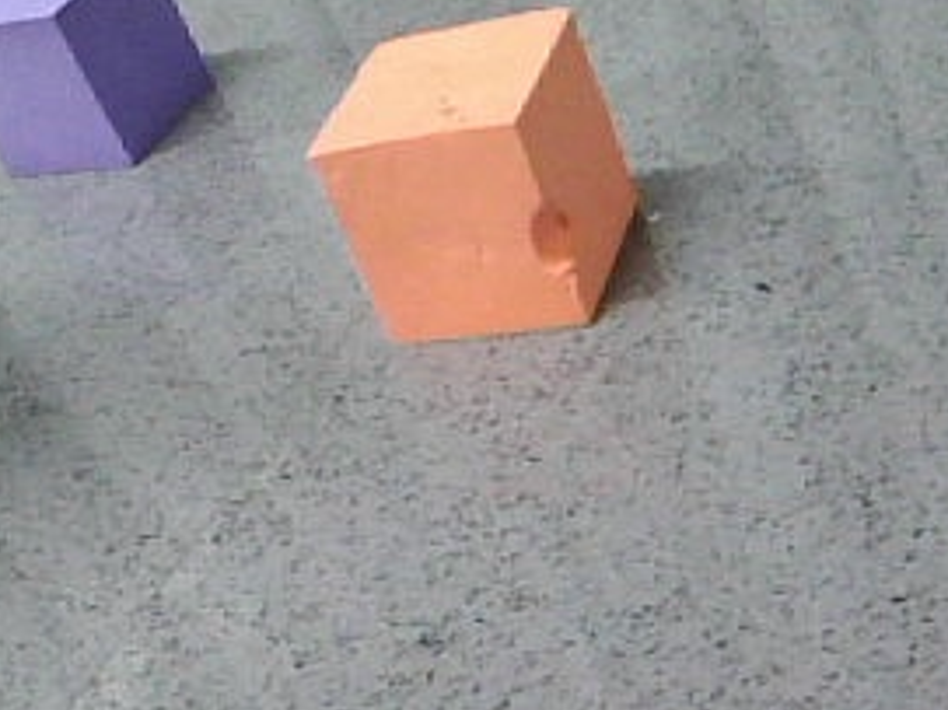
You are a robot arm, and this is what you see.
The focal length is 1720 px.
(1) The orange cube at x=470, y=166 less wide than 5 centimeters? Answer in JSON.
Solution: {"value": false}
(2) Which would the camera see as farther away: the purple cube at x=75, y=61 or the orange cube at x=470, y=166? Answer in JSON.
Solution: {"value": "purple cube"}
